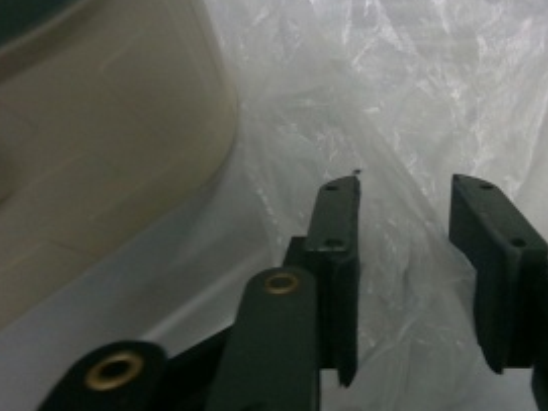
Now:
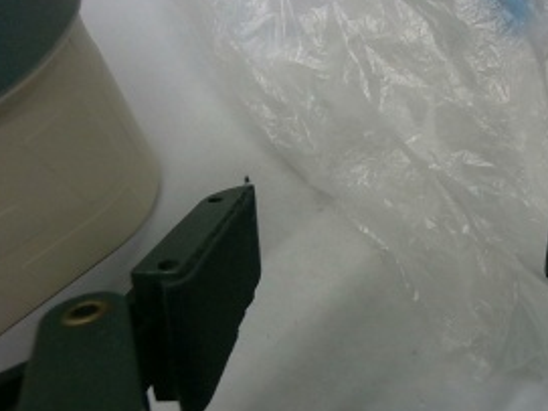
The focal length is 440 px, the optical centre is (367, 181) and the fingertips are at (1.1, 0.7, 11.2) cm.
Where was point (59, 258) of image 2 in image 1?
[128, 210]
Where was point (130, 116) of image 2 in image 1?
[213, 40]
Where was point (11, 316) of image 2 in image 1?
[74, 269]
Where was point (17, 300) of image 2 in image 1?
[82, 253]
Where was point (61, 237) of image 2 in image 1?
[132, 189]
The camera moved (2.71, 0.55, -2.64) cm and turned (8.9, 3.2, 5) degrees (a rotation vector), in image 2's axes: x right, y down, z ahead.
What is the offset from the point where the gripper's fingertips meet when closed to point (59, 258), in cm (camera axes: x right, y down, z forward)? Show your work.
In image 1: (128, 210)
Lens distortion: small
Without the rotation = (128, 210) rotated by (-8.9, -3.2, -5) degrees = (95, 305)
Parallax in y = 305 - 258 = 47 px
Pixels from centre = 305 - 181 = 124 px
Depth = (focal length · move down - pixels from centre · move ahead) / parallax = (440 · 0.55 - 124 · (-2.64)) / 47 = (242 - (-327.36)) / 47 = 569.36 / 47 = 12.1 cm
Right of the camera = (x - centre x) · depth / focal length = (59 - 367) · 12.1 / 440 = -8.5 cm
Down from the camera = (y - centre y) · depth / focal length = (258 - 181) · 12.1 / 440 = 2.1 cm
Offset = (right, down, depth) - fingertips = (-8.5, 2.1, 12.1) - (1.1, 0.7, 11.2) = (-9.6, 1.4, 0.9) cm
Would the fingertips close on that exact spot? no
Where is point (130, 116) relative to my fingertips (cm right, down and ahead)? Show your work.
In image 1: (213, 40)
Lens distortion: small
Without the rotation = (213, 40) rotated by (-8.9, -3.2, -5) degrees = (182, 125)
Parallax in x = 182 - 130 = 52 px
Pixels from centre = 182 - 367 = -185 px
Depth = (focal length · move right - pixels from centre · move ahead) / parallax = (440 · 2.71 - (-185) · (-2.64)) / 52 = (1192.4 - 488.4) / 52 = 704 / 52 = 13.5 cm
Right of the camera = (x - centre x) · depth / focal length = (130 - 367) · 13.5 / 440 = -7.3 cm
Down from the camera = (y - centre y) · depth / focal length = (116 - 181) · 13.5 / 440 = -2.0 cm
Offset = (right, down, depth) - fingertips = (-7.3, -2.0, 13.5) - (1.1, 0.7, 11.2) = (-8.4, -2.7, 2.3) cm
Would the fingertips close on that exact spot? no
